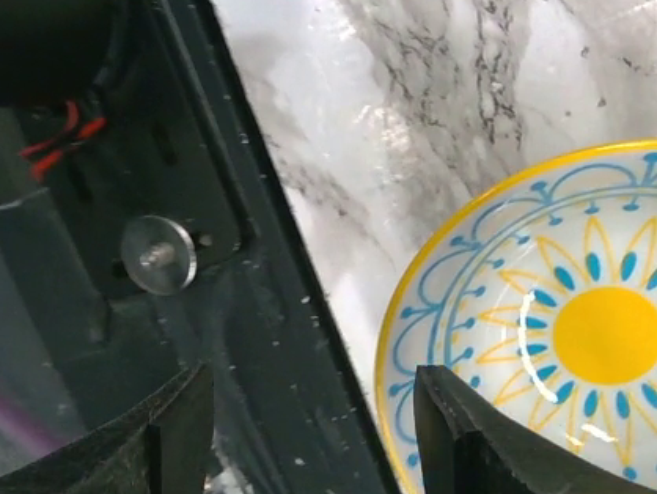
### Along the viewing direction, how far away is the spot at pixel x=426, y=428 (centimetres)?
That's 12.8 centimetres.

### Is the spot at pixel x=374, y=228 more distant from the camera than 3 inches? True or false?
True

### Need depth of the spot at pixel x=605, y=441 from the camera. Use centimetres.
18.4 centimetres, roughly.

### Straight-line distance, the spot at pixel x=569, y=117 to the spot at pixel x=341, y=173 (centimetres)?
Straight line: 7.2 centimetres.

